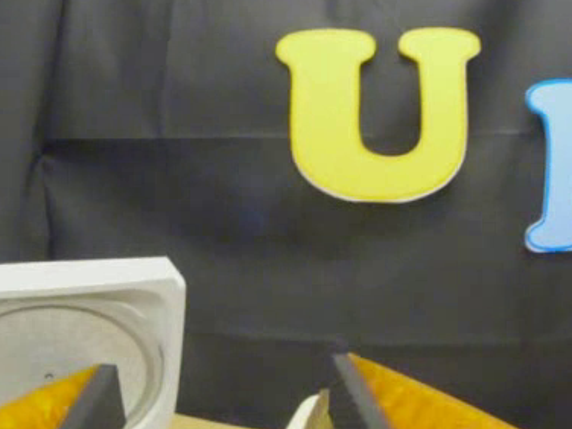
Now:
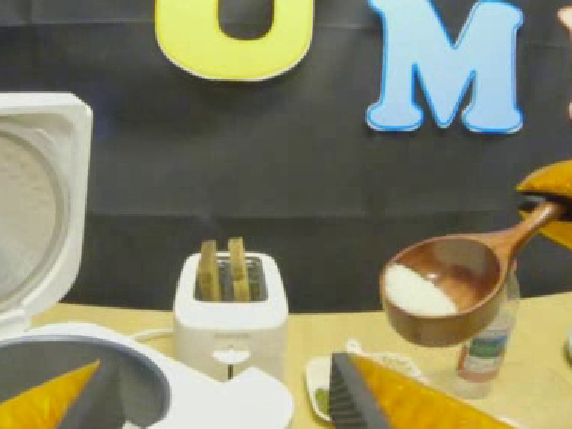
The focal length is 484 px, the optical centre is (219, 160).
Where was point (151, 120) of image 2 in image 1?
[288, 241]
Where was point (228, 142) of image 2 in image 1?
[373, 267]
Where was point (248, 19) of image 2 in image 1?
[393, 131]
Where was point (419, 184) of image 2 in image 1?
out of view
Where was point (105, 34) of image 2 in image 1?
[241, 149]
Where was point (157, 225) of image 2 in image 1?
[290, 352]
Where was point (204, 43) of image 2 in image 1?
[346, 161]
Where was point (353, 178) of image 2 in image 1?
[508, 305]
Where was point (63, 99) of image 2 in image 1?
[144, 265]
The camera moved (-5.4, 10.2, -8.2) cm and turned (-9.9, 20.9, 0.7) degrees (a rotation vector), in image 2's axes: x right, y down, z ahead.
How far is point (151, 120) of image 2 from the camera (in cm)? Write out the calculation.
Match in image 1: (288, 241)
Lens distortion: too large to triangulate
Estimated depth ≈ 90.7 cm
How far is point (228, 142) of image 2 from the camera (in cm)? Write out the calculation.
Match in image 1: (373, 267)
Lens distortion: too large to triangulate
Estimated depth ≈ 91.7 cm
